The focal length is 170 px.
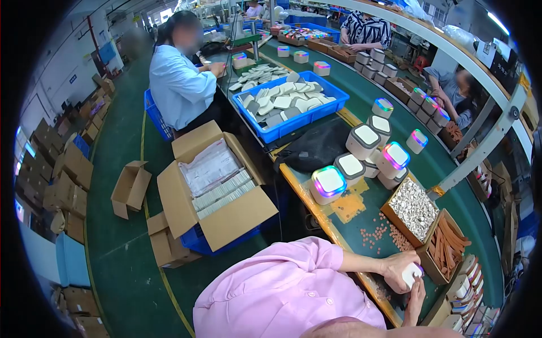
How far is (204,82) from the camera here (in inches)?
26.48

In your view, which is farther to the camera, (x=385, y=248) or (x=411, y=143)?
(x=411, y=143)

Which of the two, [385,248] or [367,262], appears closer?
[367,262]

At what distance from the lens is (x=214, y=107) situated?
40.47 inches

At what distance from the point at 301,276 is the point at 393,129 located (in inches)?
30.71

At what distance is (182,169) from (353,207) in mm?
828

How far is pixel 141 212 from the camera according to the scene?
3.676 feet

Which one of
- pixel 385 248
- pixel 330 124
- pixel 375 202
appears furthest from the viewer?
pixel 330 124

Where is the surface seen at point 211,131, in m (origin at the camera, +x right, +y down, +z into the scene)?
(-0.366, -0.211, 0.862)

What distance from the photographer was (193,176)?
2.745 feet

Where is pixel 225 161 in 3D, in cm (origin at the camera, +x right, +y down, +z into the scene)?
(-29.5, -5.0, 89.5)

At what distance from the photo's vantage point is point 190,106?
2.753 ft

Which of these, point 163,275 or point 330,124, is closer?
point 330,124

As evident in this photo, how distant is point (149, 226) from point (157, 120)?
810mm

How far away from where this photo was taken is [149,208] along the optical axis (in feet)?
3.903

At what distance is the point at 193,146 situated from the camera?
0.817m

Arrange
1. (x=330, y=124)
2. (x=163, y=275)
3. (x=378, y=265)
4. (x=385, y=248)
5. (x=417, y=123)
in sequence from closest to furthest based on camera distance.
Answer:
(x=378, y=265)
(x=385, y=248)
(x=330, y=124)
(x=417, y=123)
(x=163, y=275)

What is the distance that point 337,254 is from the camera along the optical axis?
34.4 cm

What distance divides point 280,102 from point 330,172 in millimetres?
350

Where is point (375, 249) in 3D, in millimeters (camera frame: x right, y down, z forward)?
(282, 231, 419)

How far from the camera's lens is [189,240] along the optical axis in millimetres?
736

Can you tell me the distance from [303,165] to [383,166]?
25.4cm

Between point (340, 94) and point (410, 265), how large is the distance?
0.700 metres
